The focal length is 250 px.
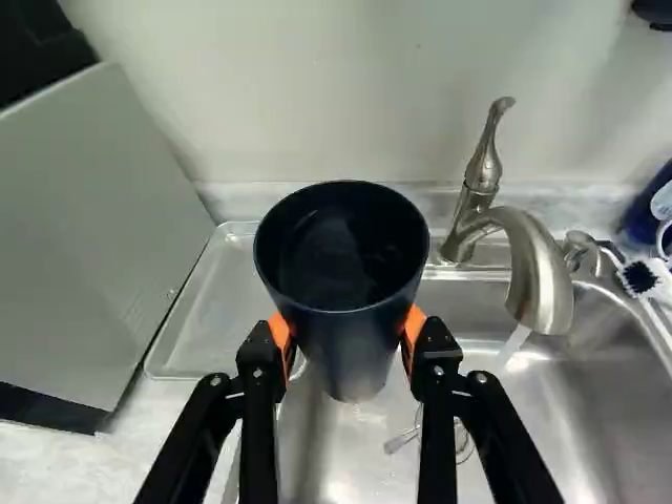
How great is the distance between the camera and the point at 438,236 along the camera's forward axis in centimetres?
51.2

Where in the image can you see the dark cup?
[341, 275]

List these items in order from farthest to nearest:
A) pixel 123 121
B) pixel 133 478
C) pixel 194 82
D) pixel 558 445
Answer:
pixel 558 445 → pixel 194 82 → pixel 123 121 → pixel 133 478

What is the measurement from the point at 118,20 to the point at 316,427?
0.697 metres

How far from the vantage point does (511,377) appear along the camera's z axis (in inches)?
20.51

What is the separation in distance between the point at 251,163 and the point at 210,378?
17.64 inches

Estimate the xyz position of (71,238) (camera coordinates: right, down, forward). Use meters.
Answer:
(-0.295, -0.024, 0.263)

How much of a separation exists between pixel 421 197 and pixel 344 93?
22.0 centimetres

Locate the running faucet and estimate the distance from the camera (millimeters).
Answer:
(534,268), 213 millimeters

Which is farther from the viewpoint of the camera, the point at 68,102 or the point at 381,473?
the point at 381,473

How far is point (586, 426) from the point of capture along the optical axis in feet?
1.408

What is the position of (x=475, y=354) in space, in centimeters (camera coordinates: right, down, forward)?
(28.5, 20.6, 55.1)

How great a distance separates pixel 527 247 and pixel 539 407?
448 millimetres

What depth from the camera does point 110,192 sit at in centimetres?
30.6

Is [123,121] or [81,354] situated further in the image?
[123,121]

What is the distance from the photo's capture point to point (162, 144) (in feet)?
1.250

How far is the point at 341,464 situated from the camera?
44.7 centimetres

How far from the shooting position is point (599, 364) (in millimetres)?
436

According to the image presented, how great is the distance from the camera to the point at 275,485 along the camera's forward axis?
81mm
